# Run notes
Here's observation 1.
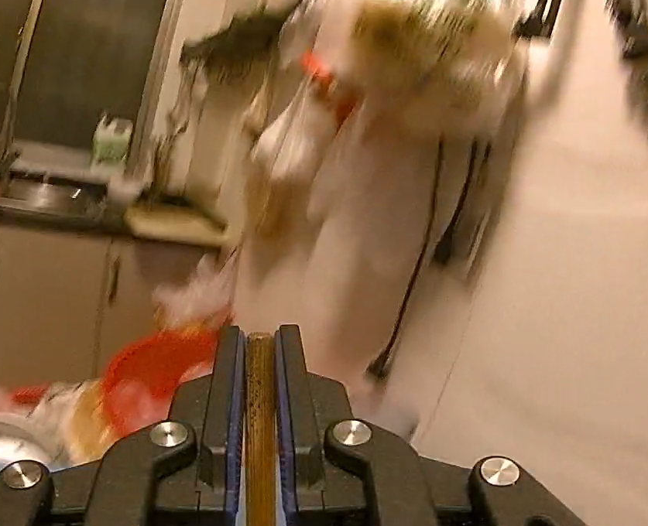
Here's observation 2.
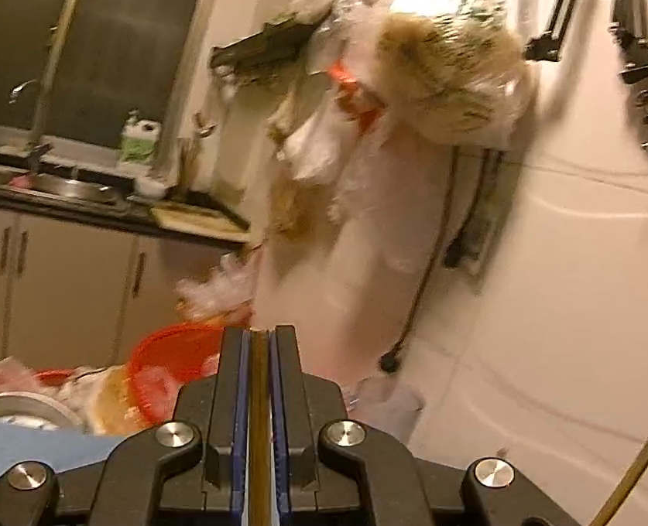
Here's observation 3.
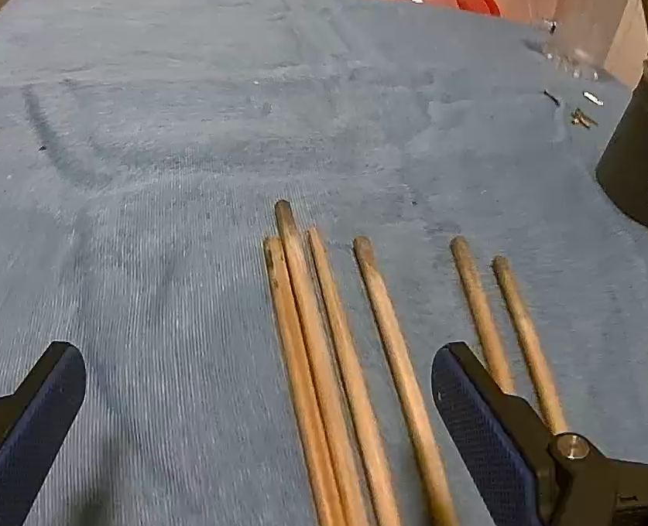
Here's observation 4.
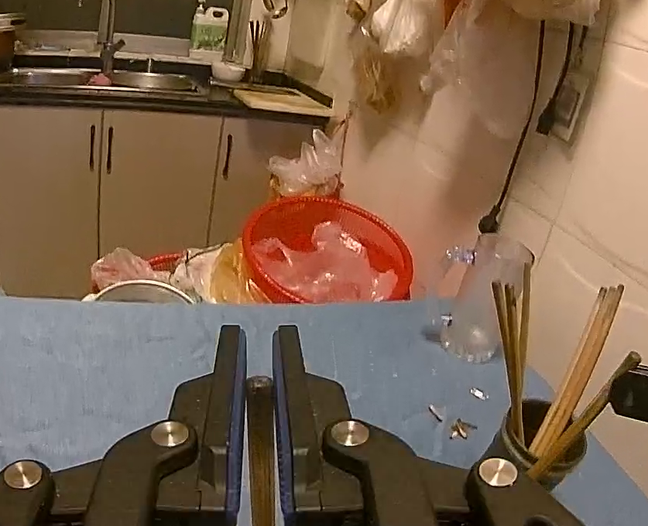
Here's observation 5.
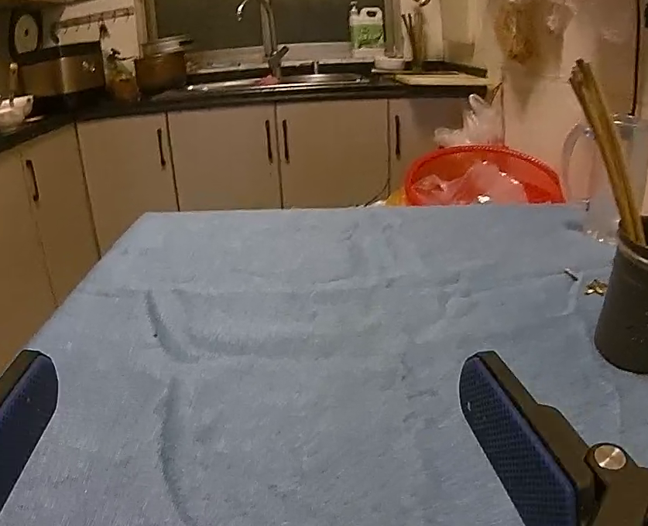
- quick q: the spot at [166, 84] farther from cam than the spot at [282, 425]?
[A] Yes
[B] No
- A
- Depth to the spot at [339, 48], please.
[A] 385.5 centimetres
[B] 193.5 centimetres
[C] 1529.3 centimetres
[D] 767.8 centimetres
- B
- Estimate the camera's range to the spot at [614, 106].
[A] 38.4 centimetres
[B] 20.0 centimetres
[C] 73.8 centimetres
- C
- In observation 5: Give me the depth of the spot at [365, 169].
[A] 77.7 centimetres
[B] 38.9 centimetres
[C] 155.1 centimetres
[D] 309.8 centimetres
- C
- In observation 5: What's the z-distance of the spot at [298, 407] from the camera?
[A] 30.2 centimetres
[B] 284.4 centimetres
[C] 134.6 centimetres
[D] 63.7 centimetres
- A
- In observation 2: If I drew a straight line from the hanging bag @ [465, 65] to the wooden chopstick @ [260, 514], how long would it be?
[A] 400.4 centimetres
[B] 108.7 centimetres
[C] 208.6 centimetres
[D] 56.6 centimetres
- D
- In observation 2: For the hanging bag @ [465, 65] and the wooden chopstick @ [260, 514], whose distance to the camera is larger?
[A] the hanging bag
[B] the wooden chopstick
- A
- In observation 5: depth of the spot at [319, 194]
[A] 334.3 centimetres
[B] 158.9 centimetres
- B
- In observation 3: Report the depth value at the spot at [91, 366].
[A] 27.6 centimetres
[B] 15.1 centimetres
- B
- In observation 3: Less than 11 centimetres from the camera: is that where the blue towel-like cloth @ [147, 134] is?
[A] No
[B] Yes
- A
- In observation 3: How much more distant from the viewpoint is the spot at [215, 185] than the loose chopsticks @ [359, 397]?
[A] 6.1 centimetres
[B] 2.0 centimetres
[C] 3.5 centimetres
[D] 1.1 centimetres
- A
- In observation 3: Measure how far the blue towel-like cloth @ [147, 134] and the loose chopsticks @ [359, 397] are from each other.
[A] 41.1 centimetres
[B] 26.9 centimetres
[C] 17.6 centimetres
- C
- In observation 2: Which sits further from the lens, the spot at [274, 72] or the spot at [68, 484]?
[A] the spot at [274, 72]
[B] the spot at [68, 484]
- A
